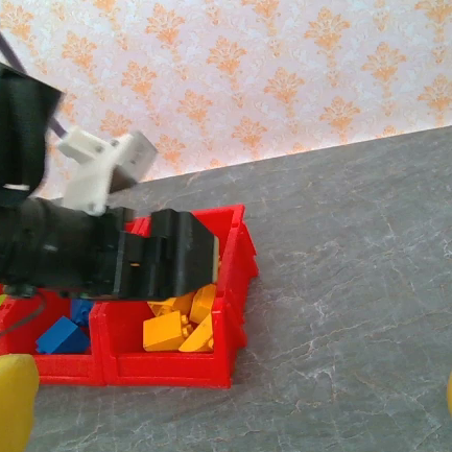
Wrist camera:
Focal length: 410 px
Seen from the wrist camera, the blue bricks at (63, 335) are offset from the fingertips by 18.9 cm to the left.
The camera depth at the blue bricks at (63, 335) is 42.5 cm.
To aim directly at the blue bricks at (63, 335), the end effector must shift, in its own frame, down.
